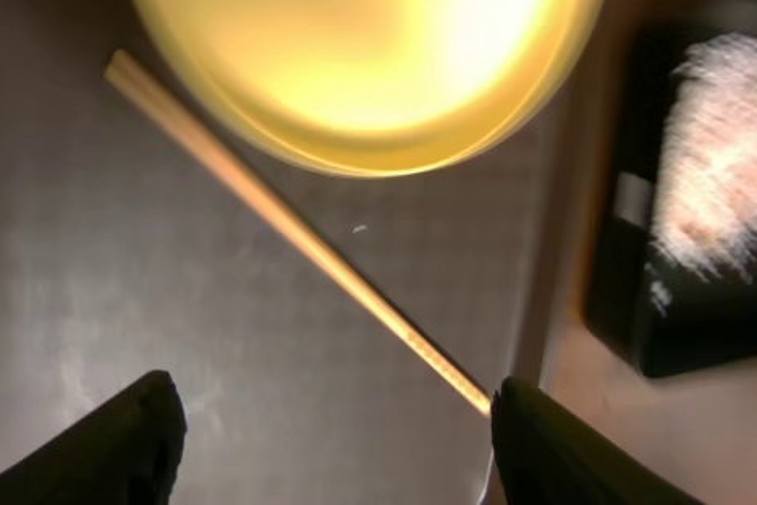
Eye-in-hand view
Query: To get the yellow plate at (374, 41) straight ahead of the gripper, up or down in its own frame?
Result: up
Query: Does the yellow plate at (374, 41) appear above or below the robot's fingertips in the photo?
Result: above
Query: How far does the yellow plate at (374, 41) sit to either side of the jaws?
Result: right 1.5 cm
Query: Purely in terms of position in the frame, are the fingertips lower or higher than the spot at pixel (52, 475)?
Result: higher
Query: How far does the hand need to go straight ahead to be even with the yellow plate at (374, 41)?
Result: 15.0 cm
